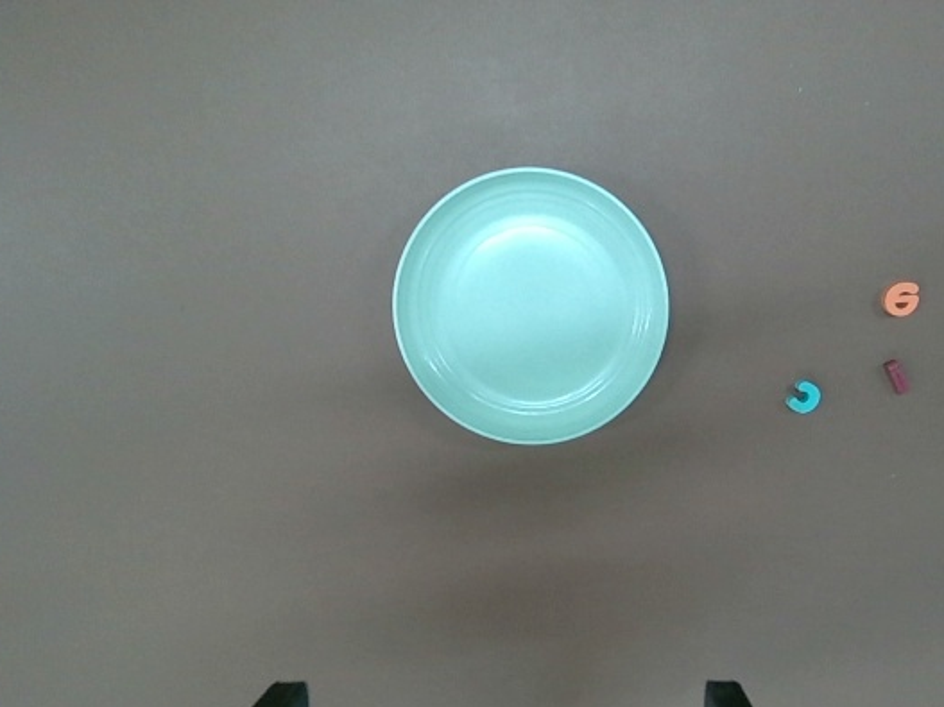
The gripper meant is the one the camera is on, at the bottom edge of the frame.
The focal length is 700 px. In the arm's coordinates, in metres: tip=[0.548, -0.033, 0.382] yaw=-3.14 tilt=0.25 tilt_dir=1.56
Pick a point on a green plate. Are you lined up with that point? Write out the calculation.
Green plate: at (531, 305)
Where the gripper would land: (538, 350)
Error right in the image ≈ -0.004 m
Error up in the image ≈ 0.034 m
Image right, in the arm's axes = (cos(yaw), sin(yaw)) = (cos(-3.14), sin(-3.14)) = (-1.000, -0.002)
Image up, in the arm's axes = (-sin(yaw), cos(yaw)) = (0.002, -1.000)
Move = error right × image right + error up × image up = -0.004 × (-1.000, -0.002) + 0.034 × (0.002, -1.000) = (0.004, -0.034) m
New position = tip + move = (0.548, -0.033) + (0.004, -0.034) = (0.552, -0.067) m
Distance to move = √(0.004² + (-0.034)²) = 0.034 m
Lined up (within 0.02 m)? 0.034 ≥ 0.02, so no
